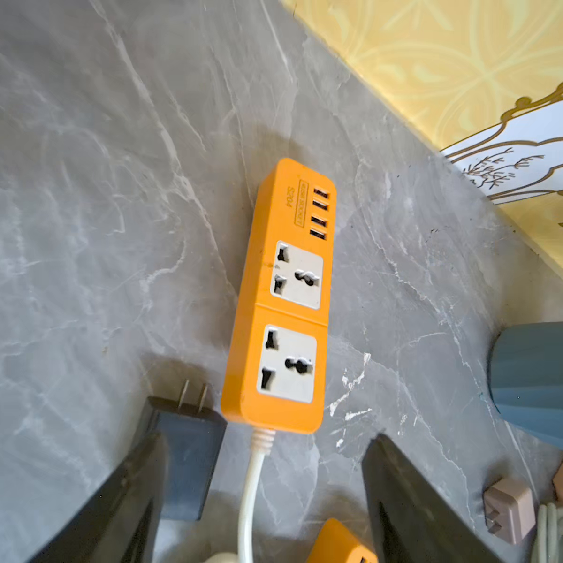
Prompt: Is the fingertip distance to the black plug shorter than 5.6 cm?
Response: no

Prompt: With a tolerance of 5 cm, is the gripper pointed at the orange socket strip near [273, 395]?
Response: yes

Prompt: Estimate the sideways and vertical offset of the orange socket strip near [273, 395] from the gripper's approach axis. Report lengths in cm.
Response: right 0.6 and down 3.8

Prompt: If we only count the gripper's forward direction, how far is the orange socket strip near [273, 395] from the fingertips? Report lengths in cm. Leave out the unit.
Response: 5.6

